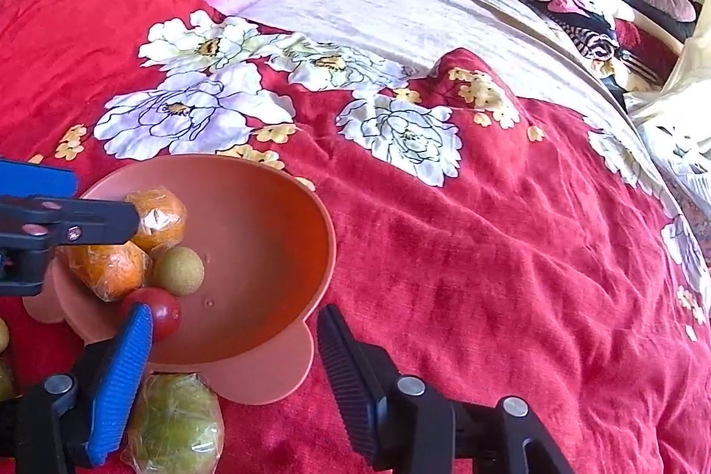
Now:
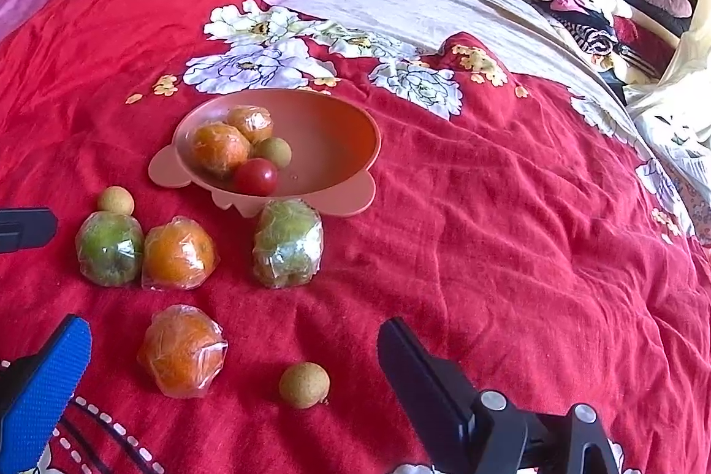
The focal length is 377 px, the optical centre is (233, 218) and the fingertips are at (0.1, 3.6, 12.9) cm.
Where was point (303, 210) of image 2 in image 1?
[194, 399]
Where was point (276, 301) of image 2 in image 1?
out of view
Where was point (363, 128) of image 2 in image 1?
[314, 225]
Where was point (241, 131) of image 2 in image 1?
[135, 239]
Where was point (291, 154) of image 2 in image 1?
[203, 273]
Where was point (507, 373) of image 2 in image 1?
out of view
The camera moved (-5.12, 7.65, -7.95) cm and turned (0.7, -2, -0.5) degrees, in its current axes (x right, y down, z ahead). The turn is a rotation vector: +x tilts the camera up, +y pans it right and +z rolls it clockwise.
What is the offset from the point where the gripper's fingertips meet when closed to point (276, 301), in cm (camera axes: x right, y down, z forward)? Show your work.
Same point in image 1: out of view, so can't triangulate
Estimated depth ~ 19.8 cm
Right of the camera = (x - centre x) * depth / focal length = (276 - 233) * 19.8 / 377 = 2.3 cm
Down from the camera = (y - centre y) * depth / focal length = (301 - 218) * 19.8 / 377 = 4.4 cm
From the fingertips = (right, down, depth) - fingertips = (2.3, 4.4, 19.8) - (0.1, 3.6, 12.9) = (2.2, 0.8, 6.9) cm
Would the fingertips close on that exact spot? no
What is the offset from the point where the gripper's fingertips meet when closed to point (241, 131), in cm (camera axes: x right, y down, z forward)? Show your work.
Same point in image 1: (135, 239)
Lens distortion: small
Corrected for the turn = (135, 239) rotated by (-0.7, 2, 0.5) degrees = (149, 243)
Shift in y = 243 - 131 = 112 px
Pixels from centre = 243 - 218 = 25 px
Depth = (focal length * move down - pixels from centre * move ahead) / shift = (377 * 7.65 - 25 * (-7.95)) / 112 = (2884.05 - (-198.75)) / 112 = 3082.8 / 112 = 27.5 cm
Right of the camera ~ 0.6 cm
Down from the camera ~ -6.5 cm
From the fingertips = (right, down, depth) - fingertips = (0.6, -6.5, 27.5) - (0.1, 3.6, 12.9) = (0.5, -10.1, 14.6) cm
Would the fingertips close on that exact spot? no
